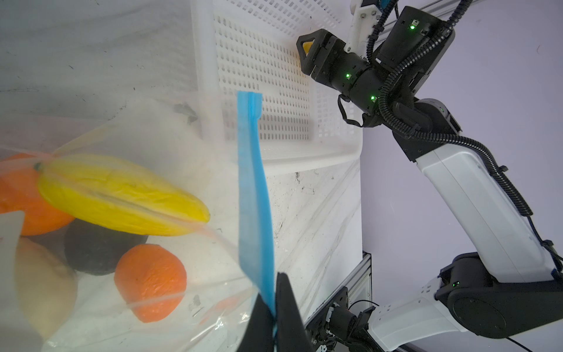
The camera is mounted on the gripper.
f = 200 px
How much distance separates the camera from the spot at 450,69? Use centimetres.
55.5 cm from the camera.
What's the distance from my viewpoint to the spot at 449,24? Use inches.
Roughly 8.8 in.
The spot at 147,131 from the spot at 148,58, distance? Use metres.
Around 0.081 m, point to point.
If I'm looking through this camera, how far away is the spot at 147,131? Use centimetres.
Roughly 23.4 cm.
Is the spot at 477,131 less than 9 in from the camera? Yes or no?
No.
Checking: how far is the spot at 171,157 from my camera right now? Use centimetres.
Close to 25.4 cm.
